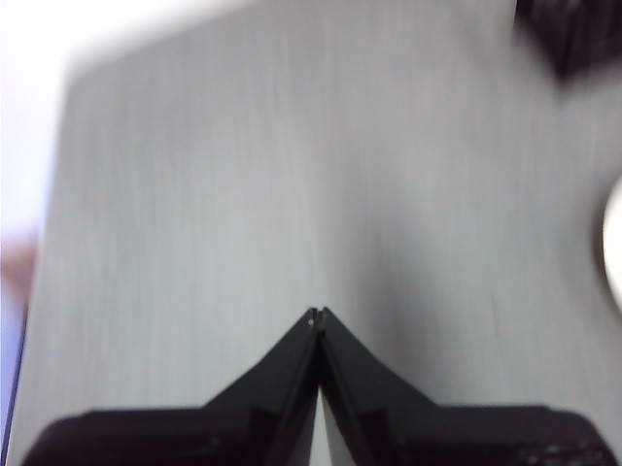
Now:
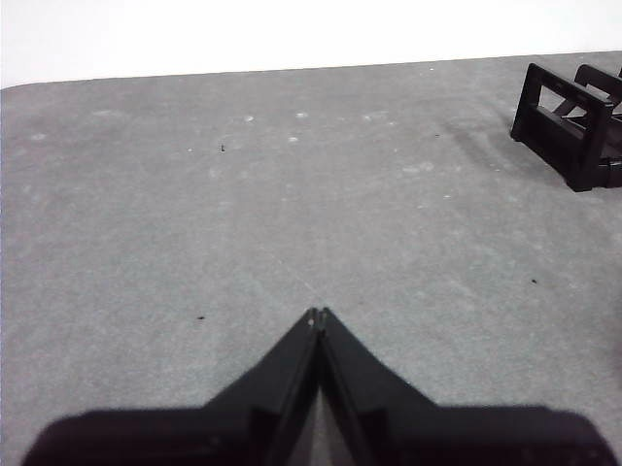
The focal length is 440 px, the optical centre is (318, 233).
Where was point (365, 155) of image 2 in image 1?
[383, 120]
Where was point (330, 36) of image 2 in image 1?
out of view
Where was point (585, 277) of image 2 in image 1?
[549, 213]
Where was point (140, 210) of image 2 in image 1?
[237, 215]
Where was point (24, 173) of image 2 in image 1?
[143, 197]
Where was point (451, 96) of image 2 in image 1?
[449, 17]
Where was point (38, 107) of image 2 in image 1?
[111, 121]
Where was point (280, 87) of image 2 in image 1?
[294, 43]
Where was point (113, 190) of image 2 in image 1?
[211, 201]
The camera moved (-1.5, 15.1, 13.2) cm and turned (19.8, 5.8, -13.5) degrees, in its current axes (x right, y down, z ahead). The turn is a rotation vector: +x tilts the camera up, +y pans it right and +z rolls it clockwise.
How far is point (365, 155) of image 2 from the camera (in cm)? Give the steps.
Same point in image 1: (383, 120)
Lens distortion: small
Corrected for the turn = (383, 120) rotated by (-19.8, -5.8, 13.5) degrees = (343, 286)
Shift in y = 286 − 155 = 131 px
Pixels from centre = 286 − 233 = 53 px
Depth = (focal length × move down − pixels from centre × move ahead) / shift = (440 × 15.1 − 53 × 13.2) / 131 = (6644 − 699.6) / 131 = 5944.4 / 131 = 45.4 cm
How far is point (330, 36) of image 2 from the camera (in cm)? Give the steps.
Same point in image 1: out of view, so can't triangulate
Estimated depth ≈ 69.2 cm
